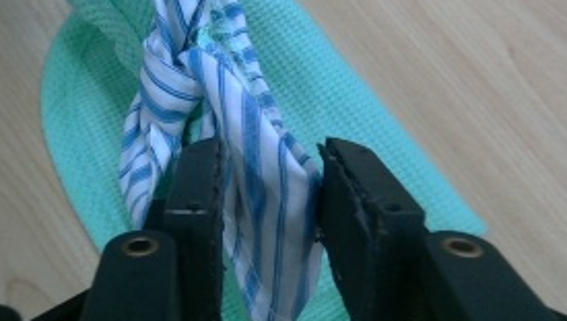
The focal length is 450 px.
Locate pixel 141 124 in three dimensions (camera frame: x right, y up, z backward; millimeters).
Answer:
(-36, 9, -111)

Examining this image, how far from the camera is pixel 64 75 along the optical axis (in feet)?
0.553

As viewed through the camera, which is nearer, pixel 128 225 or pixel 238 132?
pixel 238 132

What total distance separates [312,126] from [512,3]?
0.133 m

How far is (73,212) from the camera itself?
0.152 metres

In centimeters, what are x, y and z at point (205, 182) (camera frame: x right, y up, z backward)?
(-1.4, -0.4, -7.7)

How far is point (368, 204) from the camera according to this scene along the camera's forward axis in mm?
75

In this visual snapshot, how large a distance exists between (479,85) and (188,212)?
0.575 feet

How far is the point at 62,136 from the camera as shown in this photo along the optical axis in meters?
0.159

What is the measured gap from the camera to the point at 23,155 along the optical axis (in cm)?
15.6

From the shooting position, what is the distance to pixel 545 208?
189 mm

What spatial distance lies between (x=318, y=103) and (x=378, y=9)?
71 mm

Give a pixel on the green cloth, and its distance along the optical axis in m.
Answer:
[97, 85], 0.168 m

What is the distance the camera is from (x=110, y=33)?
5.31 inches

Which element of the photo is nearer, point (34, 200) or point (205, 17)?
point (205, 17)

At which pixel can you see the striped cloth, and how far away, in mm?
[211,85], 93 mm

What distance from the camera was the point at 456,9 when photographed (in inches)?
8.74

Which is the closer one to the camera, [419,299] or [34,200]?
[419,299]

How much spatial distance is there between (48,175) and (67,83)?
3.8 cm
